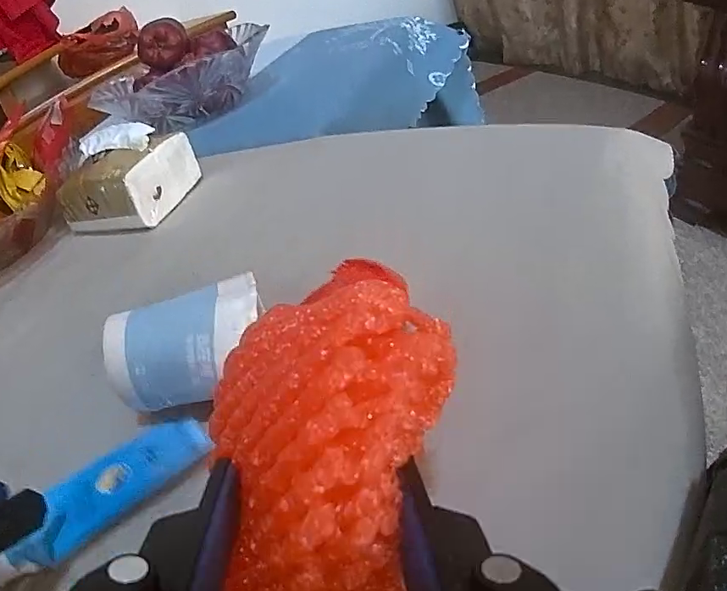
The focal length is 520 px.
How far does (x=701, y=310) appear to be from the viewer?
2.714 feet

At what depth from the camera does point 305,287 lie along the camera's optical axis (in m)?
0.292

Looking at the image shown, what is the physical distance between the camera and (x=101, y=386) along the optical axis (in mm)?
270

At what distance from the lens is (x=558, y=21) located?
1.773 metres

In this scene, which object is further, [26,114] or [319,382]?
[26,114]

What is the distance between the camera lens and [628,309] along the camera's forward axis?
22.3 centimetres

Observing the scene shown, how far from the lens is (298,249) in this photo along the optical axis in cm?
32.4

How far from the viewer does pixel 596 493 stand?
0.529ft

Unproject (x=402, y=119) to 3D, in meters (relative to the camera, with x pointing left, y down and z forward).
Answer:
(-0.059, -0.254, 0.722)

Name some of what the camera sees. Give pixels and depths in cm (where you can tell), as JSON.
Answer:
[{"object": "orange foam fruit net", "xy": [327, 471]}, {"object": "grey table", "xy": [526, 267], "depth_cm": 26.2}]

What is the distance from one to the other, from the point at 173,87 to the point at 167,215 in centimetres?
23.2

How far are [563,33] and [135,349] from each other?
2.115 metres

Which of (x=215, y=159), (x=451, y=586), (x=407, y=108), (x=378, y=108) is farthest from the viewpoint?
(x=407, y=108)

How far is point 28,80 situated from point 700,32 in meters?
2.129

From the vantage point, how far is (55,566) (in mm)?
177

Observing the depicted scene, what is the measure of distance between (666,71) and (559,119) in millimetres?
519

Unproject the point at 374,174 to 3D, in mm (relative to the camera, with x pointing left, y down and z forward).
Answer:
(-9, -90, 379)

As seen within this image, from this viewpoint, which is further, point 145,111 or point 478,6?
point 478,6
